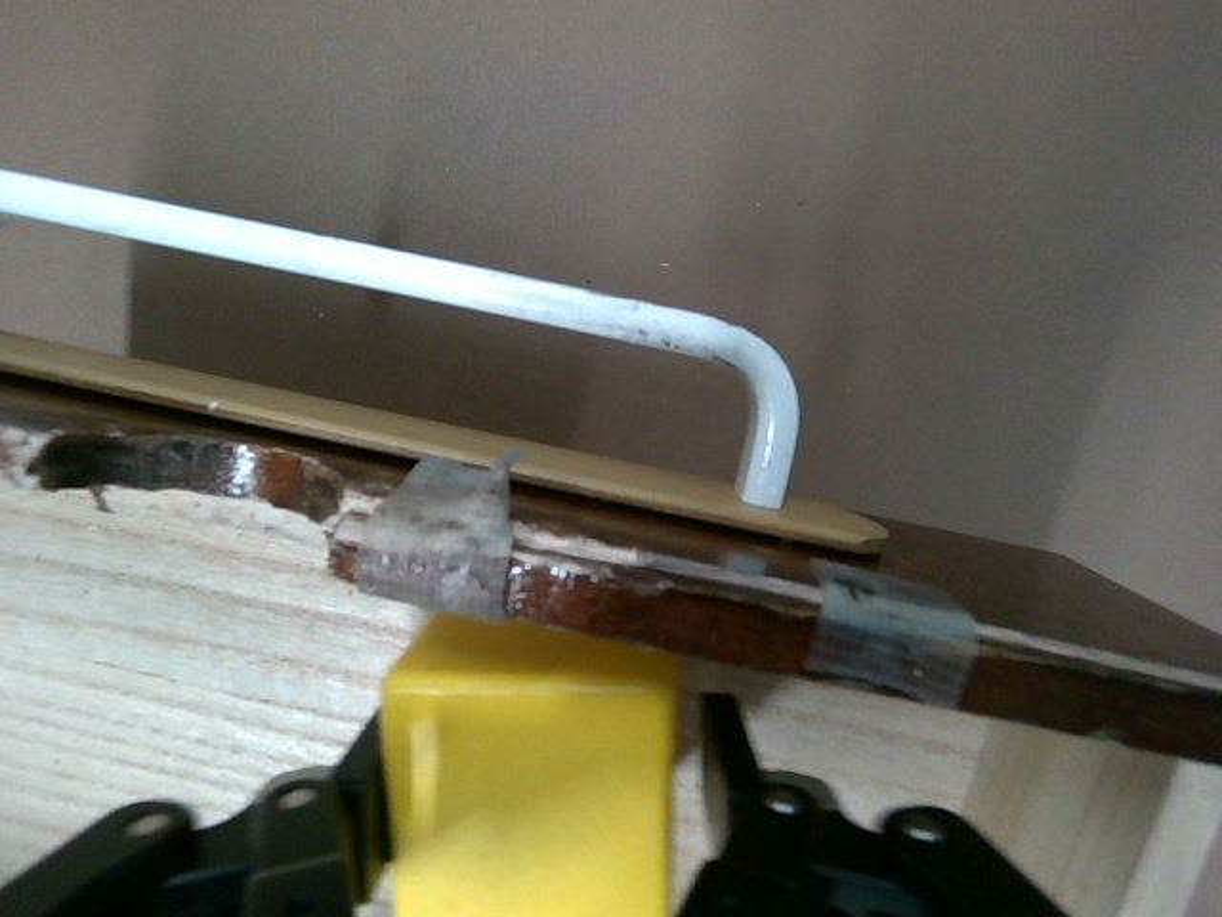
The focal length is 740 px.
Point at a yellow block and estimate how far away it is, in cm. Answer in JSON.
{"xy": [527, 736], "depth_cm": 12.5}
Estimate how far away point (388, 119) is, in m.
0.259
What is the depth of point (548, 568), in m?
0.096
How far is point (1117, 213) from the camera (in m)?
0.248
